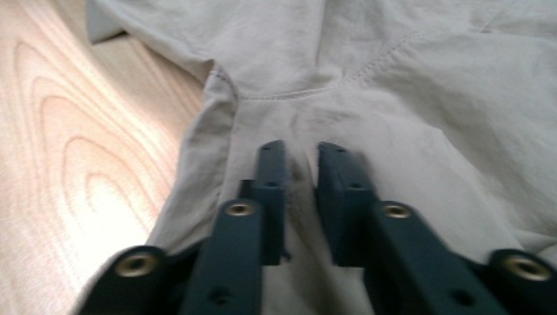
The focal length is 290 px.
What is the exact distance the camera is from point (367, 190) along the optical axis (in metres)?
0.078

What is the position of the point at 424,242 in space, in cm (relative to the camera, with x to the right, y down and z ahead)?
(3.2, 1.8, 6.1)

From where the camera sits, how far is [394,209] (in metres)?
0.074

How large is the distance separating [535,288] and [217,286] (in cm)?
5.8

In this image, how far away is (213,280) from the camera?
5.2cm

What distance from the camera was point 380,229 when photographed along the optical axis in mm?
67

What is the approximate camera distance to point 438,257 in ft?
0.186

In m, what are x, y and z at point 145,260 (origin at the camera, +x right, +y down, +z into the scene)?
(-0.028, 0.022, 0.061)

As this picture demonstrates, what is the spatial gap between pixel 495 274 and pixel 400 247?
0.018 m

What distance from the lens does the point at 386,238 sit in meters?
0.063

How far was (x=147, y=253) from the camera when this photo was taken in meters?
0.061

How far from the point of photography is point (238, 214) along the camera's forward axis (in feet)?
0.234

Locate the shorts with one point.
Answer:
(396, 79)

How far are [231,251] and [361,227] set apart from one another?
3.9 centimetres
